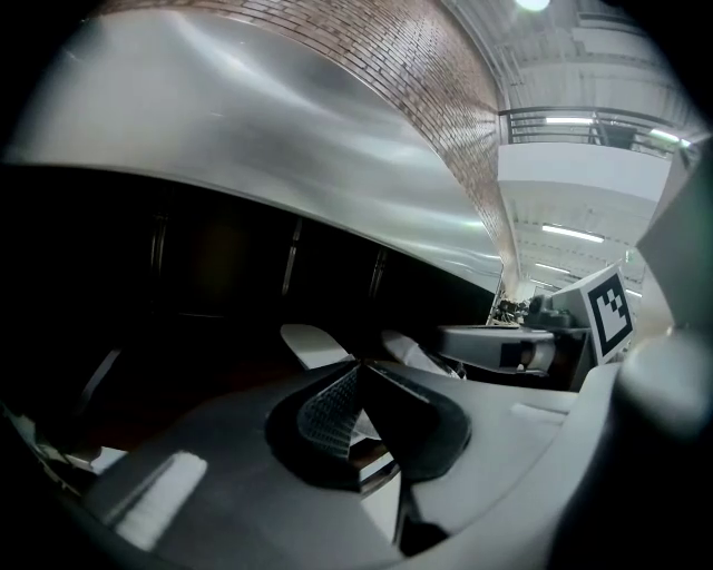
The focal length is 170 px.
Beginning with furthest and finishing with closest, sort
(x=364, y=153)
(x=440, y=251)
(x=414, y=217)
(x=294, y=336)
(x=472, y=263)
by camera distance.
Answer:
(x=294, y=336)
(x=472, y=263)
(x=440, y=251)
(x=414, y=217)
(x=364, y=153)

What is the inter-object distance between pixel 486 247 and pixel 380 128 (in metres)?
0.23

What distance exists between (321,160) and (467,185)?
5.295 feet

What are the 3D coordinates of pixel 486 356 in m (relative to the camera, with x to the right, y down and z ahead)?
(0.104, 0.061, 0.109)

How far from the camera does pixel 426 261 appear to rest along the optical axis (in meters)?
0.12

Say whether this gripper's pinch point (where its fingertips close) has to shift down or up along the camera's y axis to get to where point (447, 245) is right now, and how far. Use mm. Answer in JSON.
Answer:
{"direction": "up", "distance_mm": 85}

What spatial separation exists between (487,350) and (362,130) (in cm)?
16.8

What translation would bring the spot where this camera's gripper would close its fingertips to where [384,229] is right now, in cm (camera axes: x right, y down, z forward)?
(0.7, -8.2, -2.1)

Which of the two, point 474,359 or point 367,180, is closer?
point 367,180

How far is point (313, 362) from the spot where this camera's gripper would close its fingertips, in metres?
0.21

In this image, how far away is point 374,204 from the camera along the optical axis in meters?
0.08

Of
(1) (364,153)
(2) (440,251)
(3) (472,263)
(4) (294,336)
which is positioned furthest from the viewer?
(4) (294,336)

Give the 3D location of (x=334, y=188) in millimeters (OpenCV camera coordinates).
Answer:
(-10, -40, 66)

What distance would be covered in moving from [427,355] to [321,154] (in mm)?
458

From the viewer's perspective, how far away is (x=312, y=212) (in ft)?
0.21

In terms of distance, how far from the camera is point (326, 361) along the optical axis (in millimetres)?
290

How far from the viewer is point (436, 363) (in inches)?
14.31

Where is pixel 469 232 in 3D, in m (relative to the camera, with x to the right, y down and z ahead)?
(0.120, -0.053, 0.156)

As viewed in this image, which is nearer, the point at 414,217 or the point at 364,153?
the point at 364,153

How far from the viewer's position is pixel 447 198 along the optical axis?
115mm

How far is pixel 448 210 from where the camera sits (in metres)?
0.12

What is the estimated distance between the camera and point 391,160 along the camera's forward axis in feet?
0.25

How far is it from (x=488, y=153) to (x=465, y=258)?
2.33 m

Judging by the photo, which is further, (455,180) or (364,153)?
(455,180)

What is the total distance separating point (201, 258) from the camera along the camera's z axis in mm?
331

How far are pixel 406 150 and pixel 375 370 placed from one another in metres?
0.13

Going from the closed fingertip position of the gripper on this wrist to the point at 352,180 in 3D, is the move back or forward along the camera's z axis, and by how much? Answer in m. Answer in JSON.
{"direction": "back", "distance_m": 0.040}
